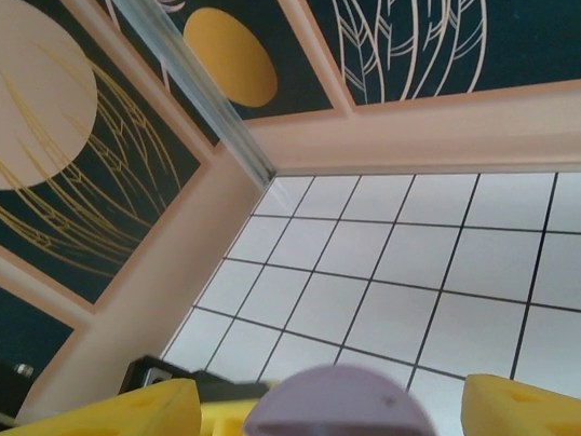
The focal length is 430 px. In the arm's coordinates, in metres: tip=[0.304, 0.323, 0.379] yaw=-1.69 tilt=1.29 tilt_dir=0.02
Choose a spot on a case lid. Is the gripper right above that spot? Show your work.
Case lid: pixel (332, 407)
Going straight down, the gripper lands at: (338, 406)
Error right in the image ≈ -0.001 m
Error up in the image ≈ 0.000 m
Image right, in the arm's axes = (cos(yaw), sin(yaw)) = (cos(-1.69), sin(-1.69)) = (-0.119, -0.993)
Image up, in the arm's axes = (-sin(yaw), cos(yaw)) = (0.993, -0.119)
Move = error right × image right + error up × image up = -0.001 × (-0.119, -0.993) + 0.000 × (0.993, -0.119) = (0.000, 0.001) m
Target = tip + move = (0.304, 0.323) + (0.000, 0.001) = (0.304, 0.324) m
Distance to move = √(0.000² + 0.001²) = 0.001 m
Lined up (within 0.02 m)? 0.001 < 0.02, so yes
